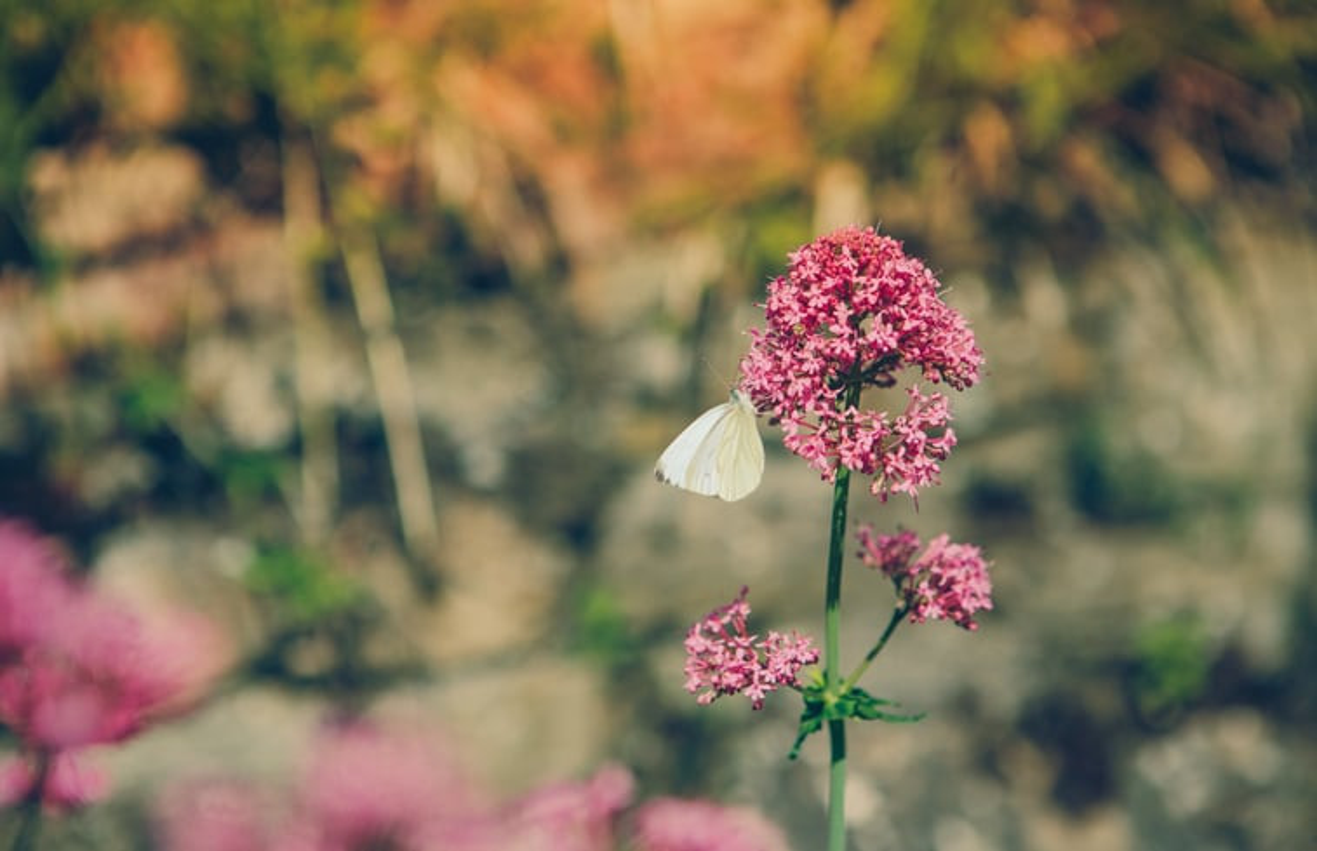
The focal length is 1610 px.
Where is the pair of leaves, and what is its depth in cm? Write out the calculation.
Position in the image: (842, 712)
Opposite edges: (801, 717), (921, 712)
Apparent size = sqrt((921 - 801)^2 + (717 - 712)^2) = 120 px
Physical size ≈ 3.5 cm
Depth = focal length * physical size / apparent size = 1610 * 3.5 / 120 = 47.0 cm
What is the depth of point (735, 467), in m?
0.467
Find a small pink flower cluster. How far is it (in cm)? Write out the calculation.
Position in the image: (860, 347)
Opposite edges: (828, 235), (895, 489)
Apparent size = sqrt((895 - 828)^2 + (489 - 235)^2) = 263 px
Physical size ≈ 7.3 cm
Depth = focal length * physical size / apparent size = 1610 * 7.3 / 263 = 44.7 cm
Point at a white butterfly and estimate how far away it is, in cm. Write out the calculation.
Position in the image: (717, 453)
Opposite edges: (674, 484), (754, 422)
Apparent size = sqrt((754 - 674)^2 + (484 - 422)^2) = 101 px
Physical size ≈ 3.0 cm
Depth = focal length * physical size / apparent size = 1610 * 3.0 / 101 = 47.8 cm
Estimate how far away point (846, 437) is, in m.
0.439
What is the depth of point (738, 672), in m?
0.450
